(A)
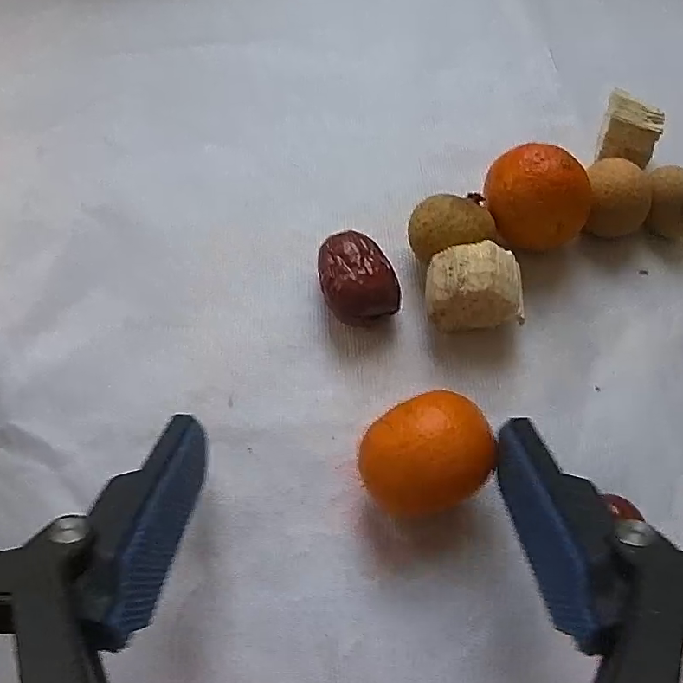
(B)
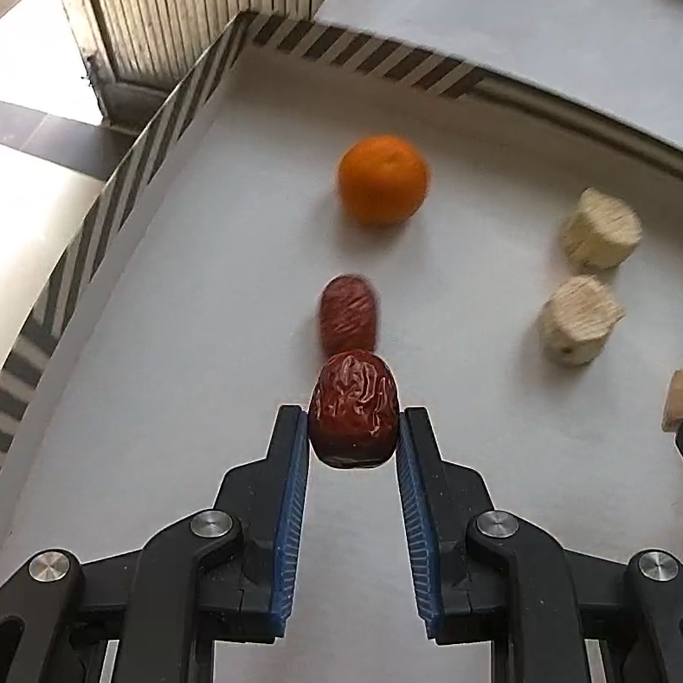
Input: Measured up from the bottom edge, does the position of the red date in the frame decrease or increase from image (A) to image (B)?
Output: decrease
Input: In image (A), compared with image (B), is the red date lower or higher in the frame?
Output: higher
